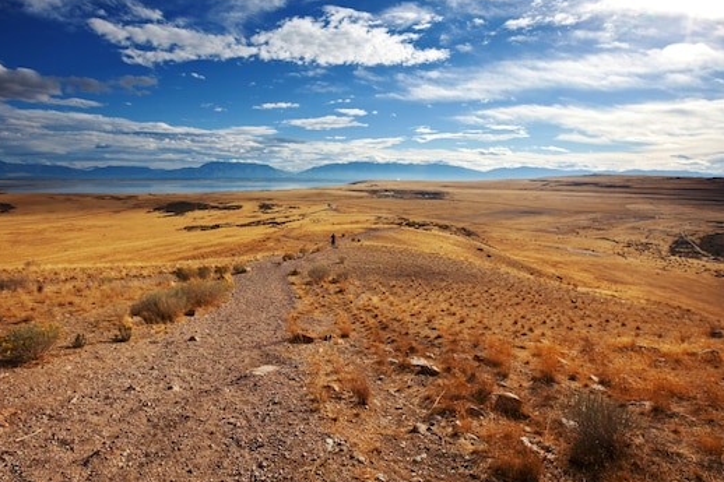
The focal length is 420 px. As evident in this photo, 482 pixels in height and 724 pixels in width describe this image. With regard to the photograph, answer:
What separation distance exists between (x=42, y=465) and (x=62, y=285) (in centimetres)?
1873

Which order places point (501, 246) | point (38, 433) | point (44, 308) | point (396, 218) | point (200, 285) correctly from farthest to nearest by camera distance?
point (396, 218) → point (501, 246) → point (200, 285) → point (44, 308) → point (38, 433)

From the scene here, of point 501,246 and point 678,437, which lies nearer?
point 678,437

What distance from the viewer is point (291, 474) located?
19.6 ft

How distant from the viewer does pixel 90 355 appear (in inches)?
415

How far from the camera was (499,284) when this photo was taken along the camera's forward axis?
28.3 m

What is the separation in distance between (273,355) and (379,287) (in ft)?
45.3

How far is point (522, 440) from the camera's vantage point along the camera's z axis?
7.32 meters

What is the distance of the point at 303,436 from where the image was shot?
706 centimetres

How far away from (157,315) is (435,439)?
38.3 feet

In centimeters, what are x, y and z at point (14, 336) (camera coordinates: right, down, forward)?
(-855, 235, 977)

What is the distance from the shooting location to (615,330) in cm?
1926

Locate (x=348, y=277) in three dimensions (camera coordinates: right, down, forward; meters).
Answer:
(-0.92, 2.39, 27.39)

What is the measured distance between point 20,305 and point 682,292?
51.1 meters

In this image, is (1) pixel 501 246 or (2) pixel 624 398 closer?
(2) pixel 624 398

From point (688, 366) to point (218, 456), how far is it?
1280 cm

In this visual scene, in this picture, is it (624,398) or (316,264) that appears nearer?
(624,398)

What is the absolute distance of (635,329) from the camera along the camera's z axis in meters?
19.9

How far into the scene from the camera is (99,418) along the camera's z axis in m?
7.20

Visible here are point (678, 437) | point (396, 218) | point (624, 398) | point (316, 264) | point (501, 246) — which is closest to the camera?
point (678, 437)

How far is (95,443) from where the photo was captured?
6384mm

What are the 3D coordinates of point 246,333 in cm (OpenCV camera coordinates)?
(-394, 314, 1403)

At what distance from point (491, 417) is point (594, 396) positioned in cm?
243
